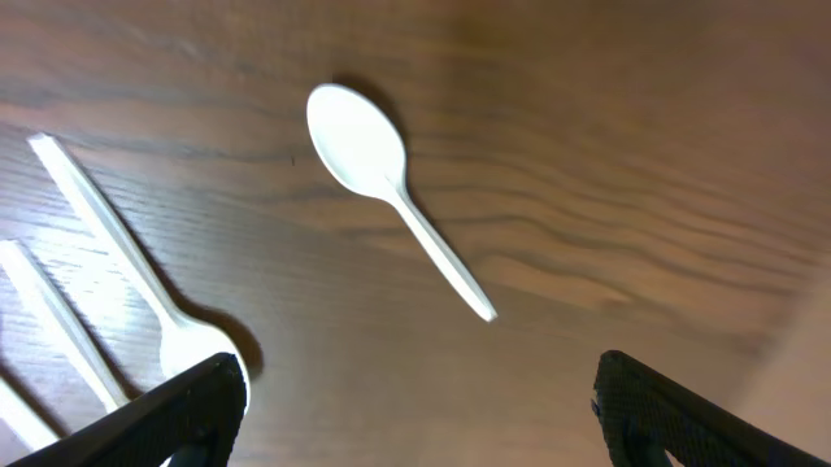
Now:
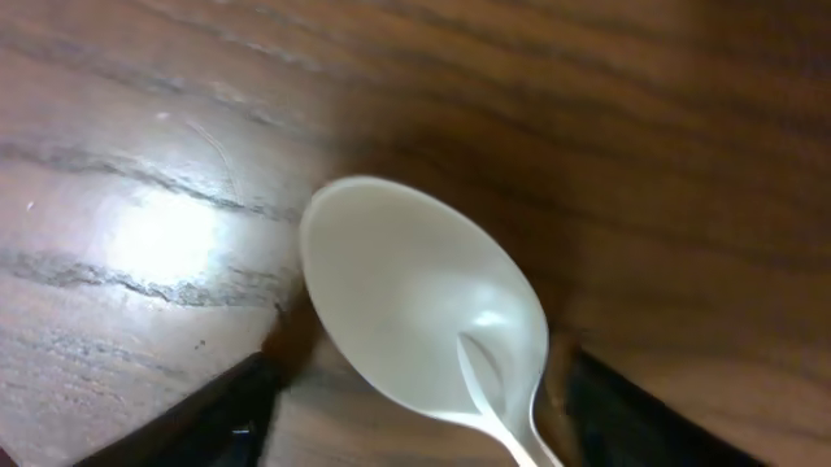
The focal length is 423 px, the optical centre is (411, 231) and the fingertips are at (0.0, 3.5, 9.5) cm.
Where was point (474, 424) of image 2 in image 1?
[379, 197]
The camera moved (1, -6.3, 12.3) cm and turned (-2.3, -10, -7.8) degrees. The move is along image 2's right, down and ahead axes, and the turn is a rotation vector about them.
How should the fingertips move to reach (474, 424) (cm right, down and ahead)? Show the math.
Match in image 1: (379, 197)
Lens distortion: small
With the camera's turn undone = (379, 197) rotated by (2.3, 10, 7.8) degrees = (459, 181)
Shift in y = 181 - 424 = -243 px
Pixels from centre = 181 - 231 = -50 px
Depth = (focal length * move down - pixels from centre * move ahead) / shift = (423 * (-6.3) - (-50) * 12.3) / (-243) = (-2664.9 - (-615)) / (-243) = -2049.9 / (-243) = 8.4 cm
Right of the camera = (x - centre x) * depth / focal length = (474 - 411) * 8.4 / 423 = 1.3 cm
Down from the camera = (y - centre y) * depth / focal length = (424 - 231) * 8.4 / 423 = 3.8 cm
From the fingertips = (right, down, depth) - fingertips = (1.3, 3.8, 8.4) - (0.0, 3.5, 9.5) = (1.3, 0.3, -1.1) cm
Between the fingers? yes
